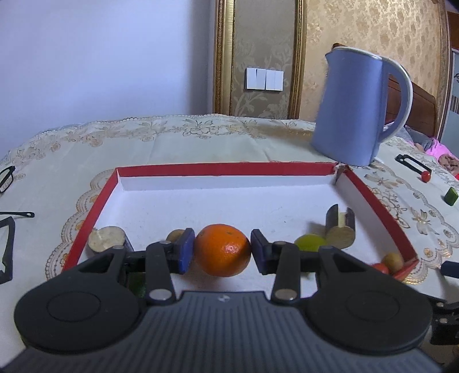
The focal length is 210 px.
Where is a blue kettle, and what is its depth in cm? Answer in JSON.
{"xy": [355, 108], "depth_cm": 32.1}
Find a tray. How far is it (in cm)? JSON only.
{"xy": [376, 201], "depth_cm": 21.0}
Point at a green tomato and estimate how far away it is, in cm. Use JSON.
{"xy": [310, 242], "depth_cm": 16.1}
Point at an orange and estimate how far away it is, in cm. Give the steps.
Location: (222, 250)
Edges: (222, 223), (222, 277)
Size in the image = 277 - 223 = 54 px
Actual size: about 3.6 cm
Depth = focal length * actual size / size in the image = 210 * 3.6 / 54 = 14.0 cm
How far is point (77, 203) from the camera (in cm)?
23.5
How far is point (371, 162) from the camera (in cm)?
38.5
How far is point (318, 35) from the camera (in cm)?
78.6
